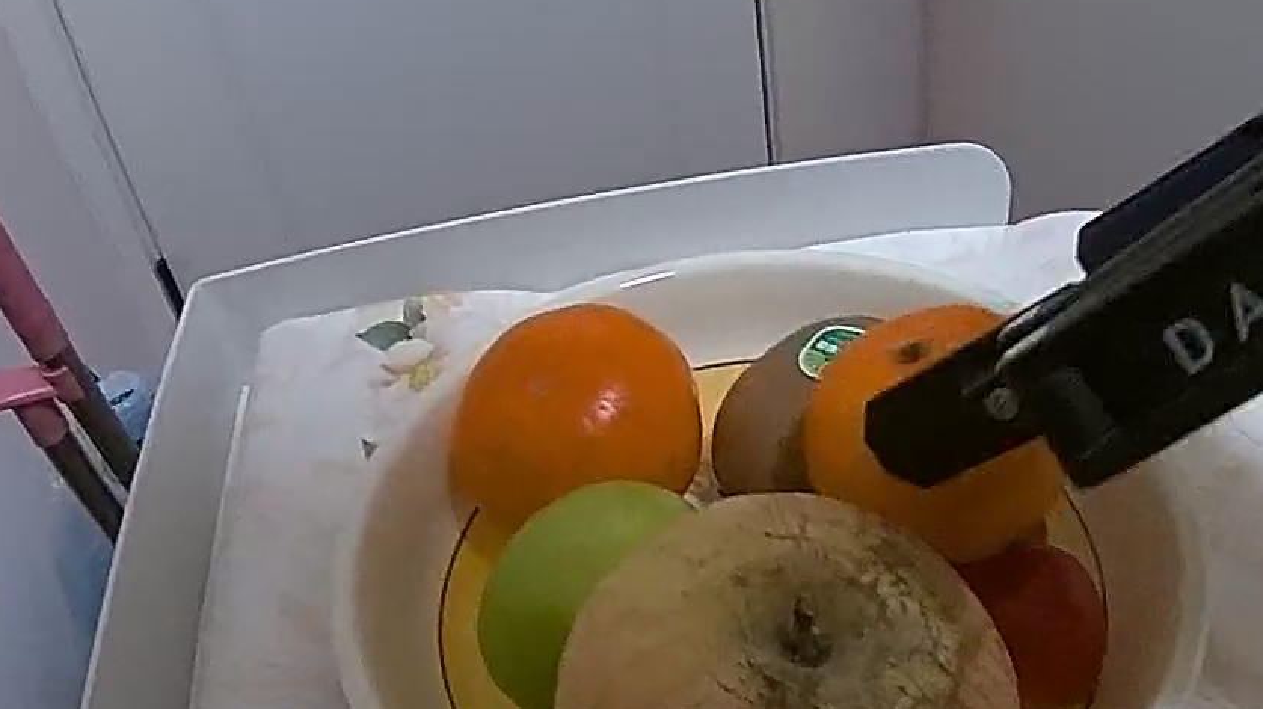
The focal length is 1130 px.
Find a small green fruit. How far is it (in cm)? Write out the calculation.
Pixel: (589, 530)
Edges: (496, 683), (627, 482)
Apparent size = sqrt((627 - 496)^2 + (683 - 482)^2) = 240 px
Real size: about 4.9 cm
Distance = focal length * real size / apparent size = 1130 * 4.9 / 240 = 23.1 cm
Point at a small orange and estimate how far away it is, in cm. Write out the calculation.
Pixel: (580, 394)
Edges: (451, 434), (695, 384)
Apparent size = sqrt((695 - 451)^2 + (434 - 384)^2) = 249 px
Real size: about 6.0 cm
Distance = focal length * real size / apparent size = 1130 * 6.0 / 249 = 27.2 cm
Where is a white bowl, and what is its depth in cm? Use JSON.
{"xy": [421, 708], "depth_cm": 24.5}
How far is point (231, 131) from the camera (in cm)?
116.2
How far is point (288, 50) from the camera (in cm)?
110.7
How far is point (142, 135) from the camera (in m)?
1.14
